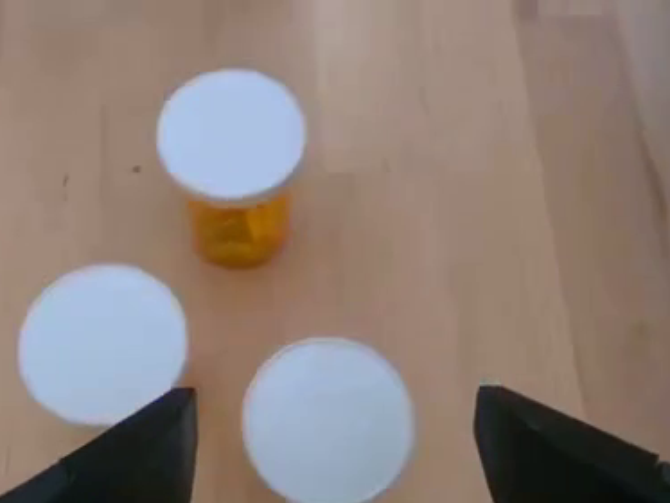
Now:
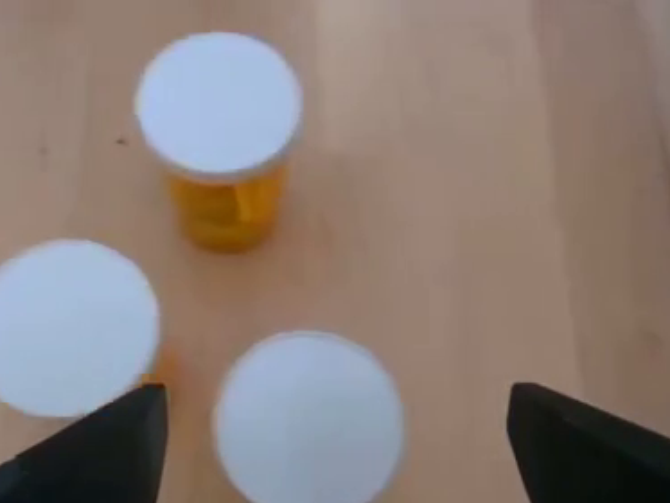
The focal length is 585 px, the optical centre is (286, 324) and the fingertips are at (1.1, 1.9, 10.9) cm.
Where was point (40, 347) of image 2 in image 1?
[84, 362]
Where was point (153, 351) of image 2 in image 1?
[188, 361]
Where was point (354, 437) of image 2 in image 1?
[370, 431]
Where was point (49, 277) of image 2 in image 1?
[90, 300]
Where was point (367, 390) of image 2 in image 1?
[379, 391]
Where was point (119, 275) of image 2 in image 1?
[150, 297]
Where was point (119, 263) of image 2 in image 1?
[150, 285]
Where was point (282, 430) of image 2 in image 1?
[306, 427]
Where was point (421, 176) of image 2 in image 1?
[418, 190]
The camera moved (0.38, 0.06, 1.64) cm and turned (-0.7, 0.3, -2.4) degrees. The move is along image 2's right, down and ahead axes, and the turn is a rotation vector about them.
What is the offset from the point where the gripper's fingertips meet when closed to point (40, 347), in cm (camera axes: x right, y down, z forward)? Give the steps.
Match in image 1: (84, 362)
Lens distortion: small
With the camera's turn undone = (84, 362) rotated by (0.7, -0.3, 2.4) degrees = (79, 346)
Disparity in x = 79 − 40 = 39 px
Pixels from centre = 79 − 286 = -207 px
Depth = (focal length × move right − pixels from centre × move ahead) / disparity = (585 × 0.38 − (-207) × 1.64) / 39 = (222.3 − (-339.48)) / 39 = 561.78 / 39 = 14.4 cm
Right of the camera = (x − centre x) × depth / focal length = (40 − 286) × 14.4 / 585 = -6.1 cm
Down from the camera = (y − centre y) × depth / focal length = (347 − 324) × 14.4 / 585 = 0.6 cm
Offset = (right, down, depth) − fingertips = (-6.1, 0.6, 14.4) − (1.1, 1.9, 10.9) = (-7.2, -1.3, 3.5) cm
Is that point where the fingertips would close? no
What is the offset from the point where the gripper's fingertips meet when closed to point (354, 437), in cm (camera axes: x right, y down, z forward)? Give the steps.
Match in image 1: (370, 431)
Lens distortion: small
With the camera's turn undone = (370, 431) rotated by (0.7, -0.3, 2.4) degrees = (362, 427)
Disparity in y = 427 − 437 = -10 px
Pixels from centre = 427 − 324 = 103 px
Depth = (focal length × move down − pixels from centre × move ahead) / disparity = (585 × 0.06 − 103 × 1.64) / (-10) = (35.1 − 168.92) / (-10) = -133.82 / (-10) = 13.4 cm
Right of the camera = (x − centre x) × depth / focal length = (354 − 286) × 13.4 / 585 = 1.6 cm
Down from the camera = (y − centre y) × depth / focal length = (437 − 324) × 13.4 / 585 = 2.6 cm
Offset = (right, down, depth) − fingertips = (1.6, 2.6, 13.4) − (1.1, 1.9, 10.9) = (0.5, 0.7, 2.5) cm
Is that point where the fingertips would close? no
